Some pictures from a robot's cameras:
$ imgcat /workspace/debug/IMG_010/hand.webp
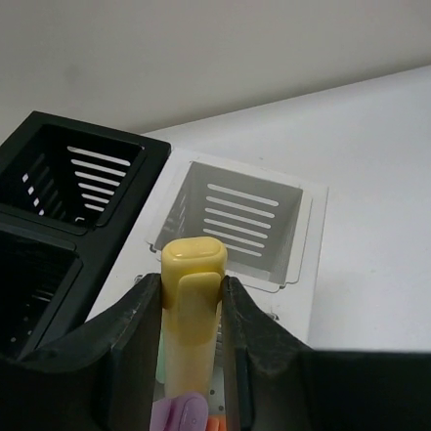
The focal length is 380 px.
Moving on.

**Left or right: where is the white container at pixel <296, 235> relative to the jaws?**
Right.

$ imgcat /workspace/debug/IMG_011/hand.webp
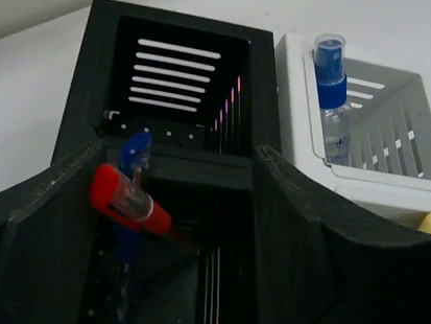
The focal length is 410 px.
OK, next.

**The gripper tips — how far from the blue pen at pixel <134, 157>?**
Roughly 2.8 cm.

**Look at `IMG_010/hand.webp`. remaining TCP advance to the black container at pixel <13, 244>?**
Roughly 5.3 cm.

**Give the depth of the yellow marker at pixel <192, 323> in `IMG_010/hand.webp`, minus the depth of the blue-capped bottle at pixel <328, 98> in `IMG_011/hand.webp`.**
-9.7 cm.

